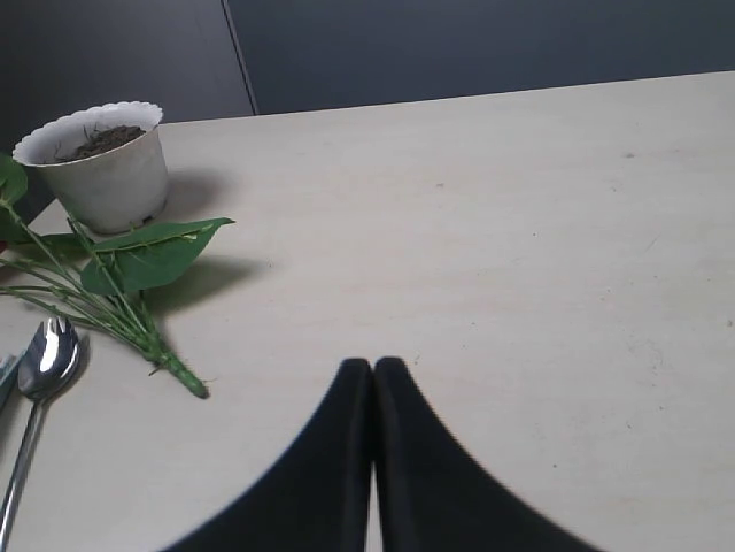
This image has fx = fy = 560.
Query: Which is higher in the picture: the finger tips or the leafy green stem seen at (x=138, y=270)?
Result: The leafy green stem seen at (x=138, y=270).
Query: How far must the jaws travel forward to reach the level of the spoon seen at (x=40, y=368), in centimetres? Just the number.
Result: 23.3
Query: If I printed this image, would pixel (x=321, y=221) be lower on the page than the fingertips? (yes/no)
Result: No.
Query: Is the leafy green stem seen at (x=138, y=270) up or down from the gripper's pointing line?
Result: down
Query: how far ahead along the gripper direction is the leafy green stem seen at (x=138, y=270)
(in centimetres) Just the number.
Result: 29.6
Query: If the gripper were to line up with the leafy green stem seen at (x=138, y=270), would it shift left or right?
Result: left
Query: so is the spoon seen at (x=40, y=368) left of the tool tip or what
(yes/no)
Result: Yes.
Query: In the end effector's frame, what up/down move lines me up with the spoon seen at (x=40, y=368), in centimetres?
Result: down 13.9
